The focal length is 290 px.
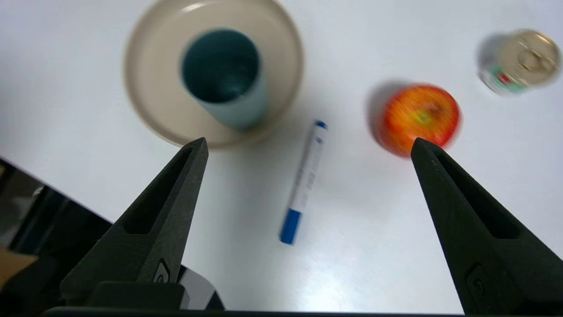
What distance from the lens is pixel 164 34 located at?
365 millimetres

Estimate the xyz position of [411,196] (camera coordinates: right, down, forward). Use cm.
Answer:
(15.3, 4.0, 34.1)

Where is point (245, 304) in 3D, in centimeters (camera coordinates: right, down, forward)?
(-4.3, 16.1, 32.2)

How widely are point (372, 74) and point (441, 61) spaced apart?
0.304 feet

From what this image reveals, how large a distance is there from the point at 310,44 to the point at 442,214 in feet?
1.043

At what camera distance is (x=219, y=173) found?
34.5 cm

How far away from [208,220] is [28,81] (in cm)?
29.0

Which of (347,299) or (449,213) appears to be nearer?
(449,213)

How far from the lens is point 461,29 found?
37.5 cm

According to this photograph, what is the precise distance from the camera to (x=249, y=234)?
0.334 m

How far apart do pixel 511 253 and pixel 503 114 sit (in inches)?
14.43

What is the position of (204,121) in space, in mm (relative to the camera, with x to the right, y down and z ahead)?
(-97, -50, 351)

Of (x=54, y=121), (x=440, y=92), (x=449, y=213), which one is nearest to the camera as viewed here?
(x=449, y=213)

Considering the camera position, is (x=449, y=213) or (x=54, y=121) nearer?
(x=449, y=213)

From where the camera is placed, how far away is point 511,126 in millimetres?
355

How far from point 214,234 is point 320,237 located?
0.403ft

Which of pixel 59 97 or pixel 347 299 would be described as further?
pixel 59 97

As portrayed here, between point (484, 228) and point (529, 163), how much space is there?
1.183ft

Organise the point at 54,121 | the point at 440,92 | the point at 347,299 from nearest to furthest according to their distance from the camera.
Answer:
1. the point at 440,92
2. the point at 347,299
3. the point at 54,121

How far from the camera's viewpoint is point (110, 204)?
0.337 m

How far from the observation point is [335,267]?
0.329 metres

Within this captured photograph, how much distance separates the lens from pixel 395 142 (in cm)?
29.6

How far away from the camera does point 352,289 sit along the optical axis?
0.325m
